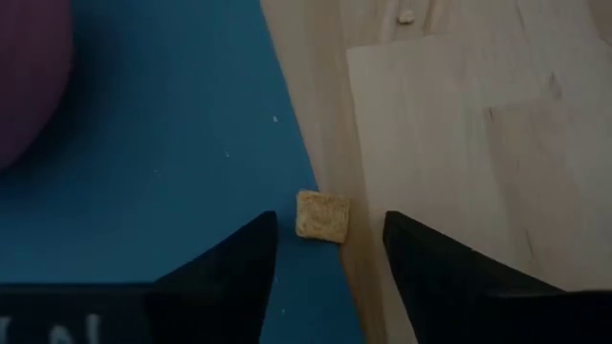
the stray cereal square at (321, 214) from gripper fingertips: 0.4 inches
